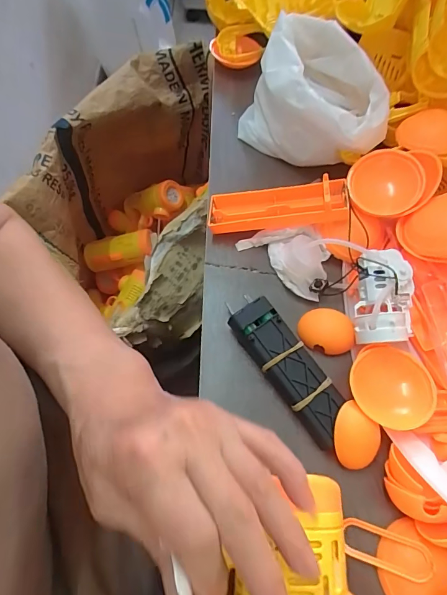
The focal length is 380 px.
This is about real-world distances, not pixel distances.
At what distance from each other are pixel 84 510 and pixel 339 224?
26.6cm

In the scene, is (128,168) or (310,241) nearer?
(310,241)

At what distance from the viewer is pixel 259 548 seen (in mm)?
155

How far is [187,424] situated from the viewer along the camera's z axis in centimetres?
17.0

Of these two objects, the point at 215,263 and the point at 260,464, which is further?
the point at 215,263

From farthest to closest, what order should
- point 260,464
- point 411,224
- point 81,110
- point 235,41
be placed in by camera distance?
point 81,110 → point 235,41 → point 411,224 → point 260,464

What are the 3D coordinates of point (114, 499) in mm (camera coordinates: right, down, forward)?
(-47, 87, 165)

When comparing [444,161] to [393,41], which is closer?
[444,161]

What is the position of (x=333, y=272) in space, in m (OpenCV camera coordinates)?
(0.091, -0.021, 0.311)

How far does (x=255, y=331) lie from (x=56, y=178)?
407 millimetres

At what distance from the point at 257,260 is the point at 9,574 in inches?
9.54

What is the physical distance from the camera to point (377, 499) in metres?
0.250

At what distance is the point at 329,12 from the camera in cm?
33.6

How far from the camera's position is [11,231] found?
0.924 feet

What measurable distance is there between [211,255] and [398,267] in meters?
0.144

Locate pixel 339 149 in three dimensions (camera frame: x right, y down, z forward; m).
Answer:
(0.096, -0.122, 0.310)

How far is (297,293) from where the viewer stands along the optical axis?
30.1 cm

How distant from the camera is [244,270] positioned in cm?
31.3

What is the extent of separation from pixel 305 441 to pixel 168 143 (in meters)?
0.619

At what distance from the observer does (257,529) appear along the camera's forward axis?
15.8cm

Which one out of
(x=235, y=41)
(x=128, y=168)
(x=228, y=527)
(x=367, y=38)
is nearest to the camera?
(x=228, y=527)

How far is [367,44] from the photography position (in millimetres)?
341

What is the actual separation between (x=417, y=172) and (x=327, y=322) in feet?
0.434
